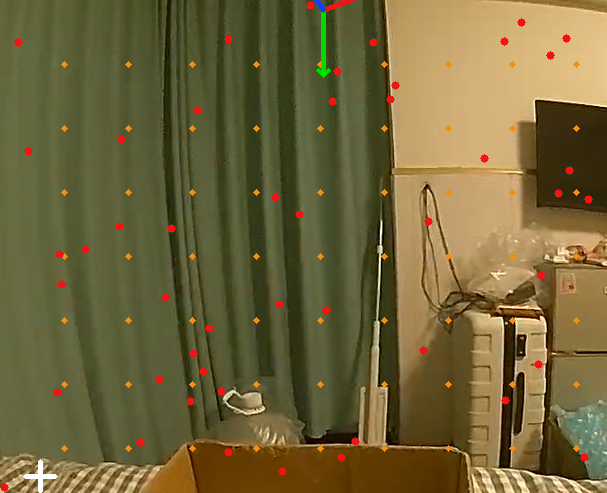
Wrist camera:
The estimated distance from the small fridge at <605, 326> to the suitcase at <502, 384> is 0.4 meters.
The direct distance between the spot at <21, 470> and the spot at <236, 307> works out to 1.7 meters.
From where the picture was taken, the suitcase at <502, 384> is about 1.7 meters away.
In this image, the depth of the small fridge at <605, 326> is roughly 1.6 meters.
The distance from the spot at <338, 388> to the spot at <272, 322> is 0.4 meters.
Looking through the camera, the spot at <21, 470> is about 0.6 meters away.
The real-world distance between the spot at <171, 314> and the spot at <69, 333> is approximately 0.7 meters.
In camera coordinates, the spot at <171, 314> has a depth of 2.2 meters.
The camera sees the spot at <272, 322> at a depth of 2.2 meters.
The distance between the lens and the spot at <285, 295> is 2.2 meters.
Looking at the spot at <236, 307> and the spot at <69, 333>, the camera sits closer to the spot at <69, 333>.
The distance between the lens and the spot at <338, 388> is 2.2 meters.
